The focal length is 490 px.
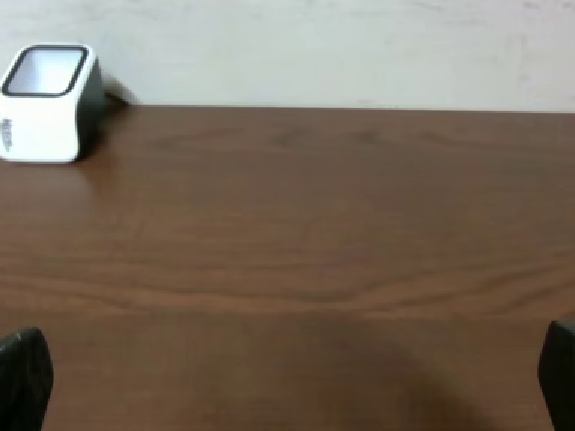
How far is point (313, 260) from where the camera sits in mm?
367

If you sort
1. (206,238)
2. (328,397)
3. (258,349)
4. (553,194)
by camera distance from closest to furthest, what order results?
(328,397), (258,349), (206,238), (553,194)

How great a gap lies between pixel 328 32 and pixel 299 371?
39.8cm

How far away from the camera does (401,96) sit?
1.928 ft

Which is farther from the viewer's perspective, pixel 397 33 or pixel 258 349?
pixel 397 33

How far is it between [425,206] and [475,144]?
140 mm

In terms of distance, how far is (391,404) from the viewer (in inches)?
10.67

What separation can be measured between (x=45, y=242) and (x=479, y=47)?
494 millimetres

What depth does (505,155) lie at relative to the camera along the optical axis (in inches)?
19.66

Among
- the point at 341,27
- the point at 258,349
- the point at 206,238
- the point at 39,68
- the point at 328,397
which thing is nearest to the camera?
the point at 328,397

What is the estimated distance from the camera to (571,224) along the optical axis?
404 mm

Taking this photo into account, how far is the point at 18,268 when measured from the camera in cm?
35.9

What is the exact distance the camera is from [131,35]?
0.556 meters

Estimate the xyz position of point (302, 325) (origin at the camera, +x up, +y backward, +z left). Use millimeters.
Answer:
(-70, -317, -10)

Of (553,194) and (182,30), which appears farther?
(182,30)

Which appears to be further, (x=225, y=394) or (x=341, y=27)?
(x=341, y=27)

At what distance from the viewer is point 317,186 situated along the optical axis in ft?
1.475

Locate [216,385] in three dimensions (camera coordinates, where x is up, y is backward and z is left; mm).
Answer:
(-96, -281, 40)

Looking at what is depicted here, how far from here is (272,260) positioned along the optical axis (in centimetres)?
36.7

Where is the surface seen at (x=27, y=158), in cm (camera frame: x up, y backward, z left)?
(5.6, -47.6, 25.6)

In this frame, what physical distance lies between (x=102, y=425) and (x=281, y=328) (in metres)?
0.115

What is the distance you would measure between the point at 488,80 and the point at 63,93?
0.471 m

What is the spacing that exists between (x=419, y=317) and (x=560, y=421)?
235 mm
